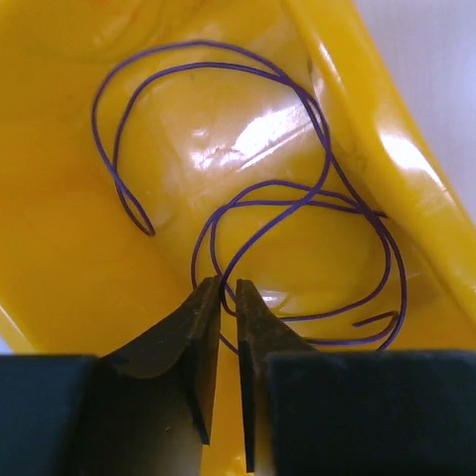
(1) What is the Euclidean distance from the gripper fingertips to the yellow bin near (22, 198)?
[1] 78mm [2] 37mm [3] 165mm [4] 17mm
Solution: 1
